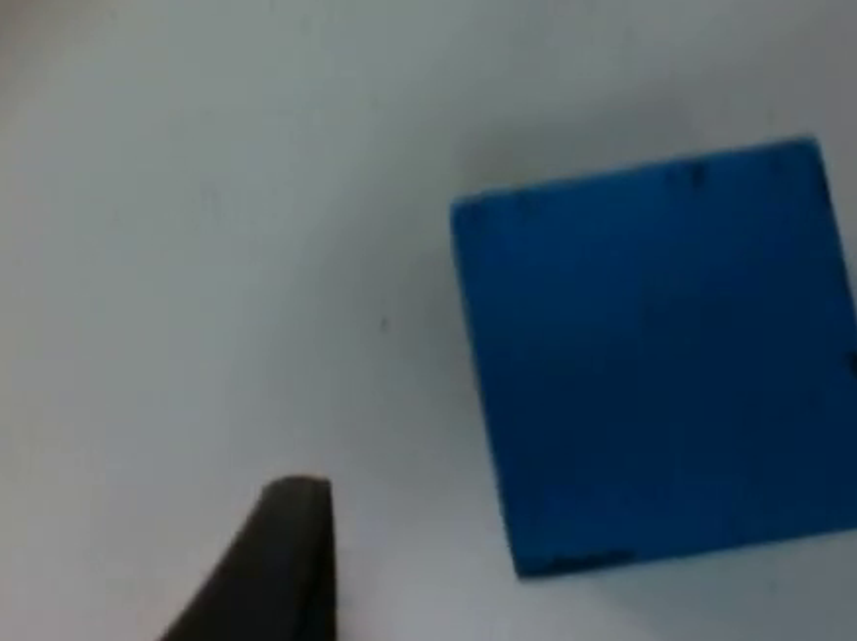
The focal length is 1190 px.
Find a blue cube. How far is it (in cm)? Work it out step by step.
Location: (670, 348)
Endpoints: (638, 168), (705, 551)
Size in pixels = √((705 − 638)² + (551 − 168)²) = 389 px
Actual size ≈ 5.1 cm
Distance from the camera = focal length × actual size / size in pixels = 1190 × 5.1 / 389 = 15.6 cm
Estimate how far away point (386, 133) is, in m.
0.22
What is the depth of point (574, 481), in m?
0.16
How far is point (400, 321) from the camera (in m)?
0.21
